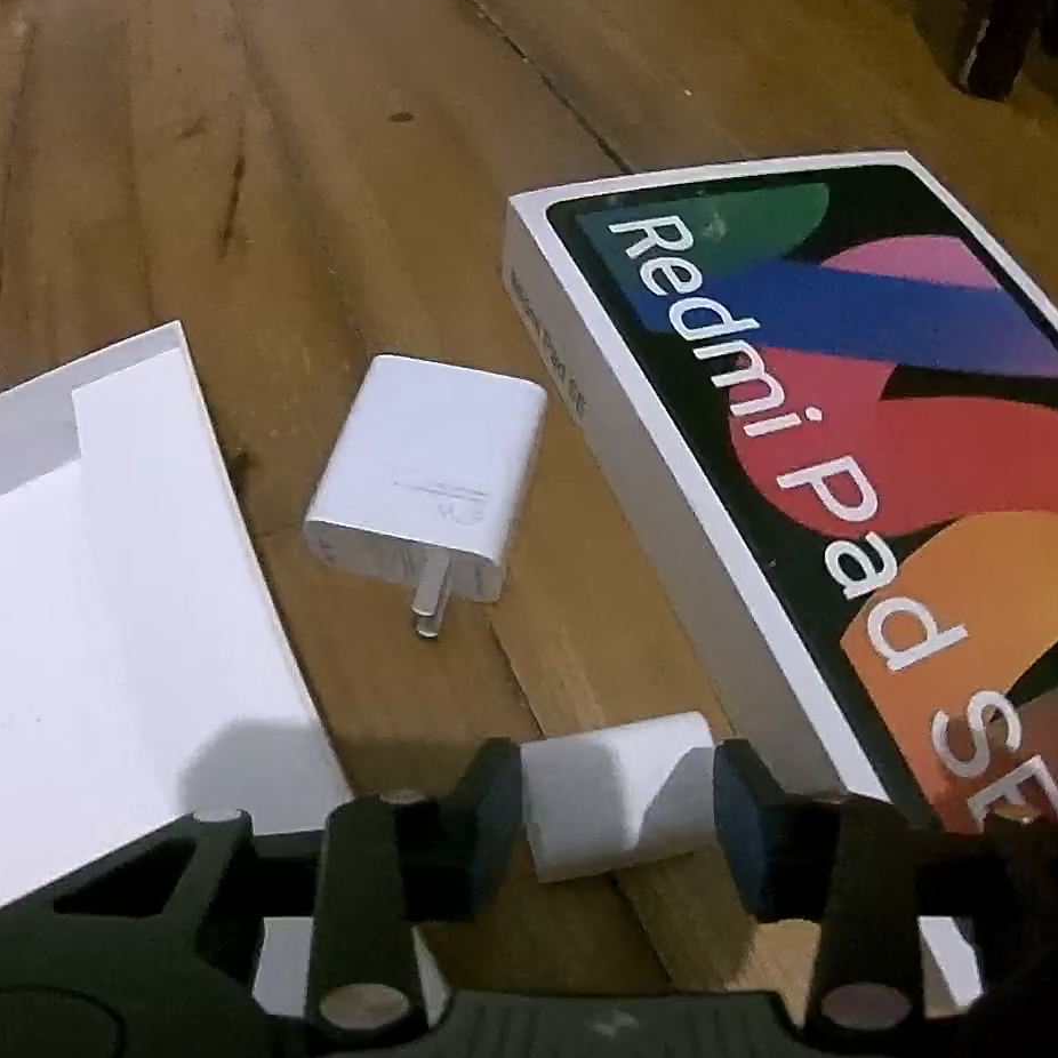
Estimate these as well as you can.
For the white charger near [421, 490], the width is five centimetres.
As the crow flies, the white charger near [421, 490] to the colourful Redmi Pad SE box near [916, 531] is thirteen centimetres.
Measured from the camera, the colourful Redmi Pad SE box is twenty-one centimetres away.
